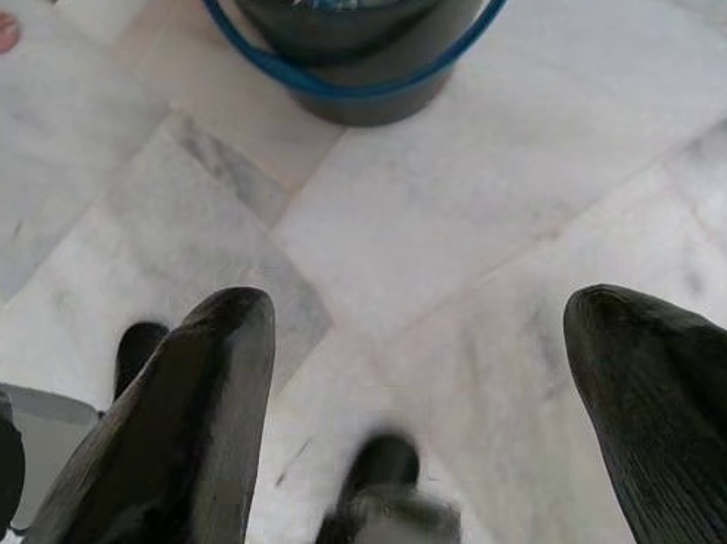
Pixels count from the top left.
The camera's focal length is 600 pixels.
[request] delta depth the spot at (11, 244) vs the spot at (89, 453)? Use a full sentence.
[reply] Along the optical axis, the spot at (11, 244) is offset behind the spot at (89, 453) by 63.9cm.
[request] What distance is the spot at (648, 453) from the camera at? Use a full sentence.
[reply] Relative to the camera, the spot at (648, 453) sits at a depth of 7.8cm.
[request] What depth does the camera see the spot at (508, 62) at? Use a full sentence.
[reply] From where the picture was taken, the spot at (508, 62) is about 69.5cm away.
[request] Could you estimate how far the spot at (584, 25) is from the camera? Use a full sentence.
[reply] Seen from the camera, the spot at (584, 25) lies at a depth of 70.0cm.
